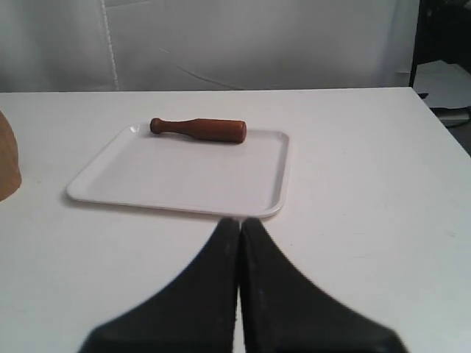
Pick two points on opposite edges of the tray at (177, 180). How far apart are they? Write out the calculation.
True span: about 26.6 cm
Opposite edges: (91, 162), (286, 175)
Apparent span = sqrt((286 - 91)^2 + (175 - 162)^2) = 195 px
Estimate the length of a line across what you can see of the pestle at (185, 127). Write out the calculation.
True span: about 15.3 cm
Opposite edges: (150, 124), (245, 133)
Apparent span = sqrt((245 - 150)^2 + (133 - 124)^2) = 95 px
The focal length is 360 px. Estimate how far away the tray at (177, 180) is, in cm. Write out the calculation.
Distance = focal length * true span / apparent span = 360 * 26.6 / 195 = 49.1 cm
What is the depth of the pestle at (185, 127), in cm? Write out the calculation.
Distance = focal length * true span / apparent span = 360 * 15.3 / 95 = 58.0 cm
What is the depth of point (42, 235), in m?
0.392
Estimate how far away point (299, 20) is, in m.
0.729
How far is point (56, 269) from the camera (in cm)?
35.2
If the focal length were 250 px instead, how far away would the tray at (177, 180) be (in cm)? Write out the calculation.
Distance = focal length * true span / apparent span = 250 * 26.6 / 195 = 34.1 cm
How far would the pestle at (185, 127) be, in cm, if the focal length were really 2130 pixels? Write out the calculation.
Distance = focal length * true span / apparent span = 2130 * 15.3 / 95 = 343.0 cm
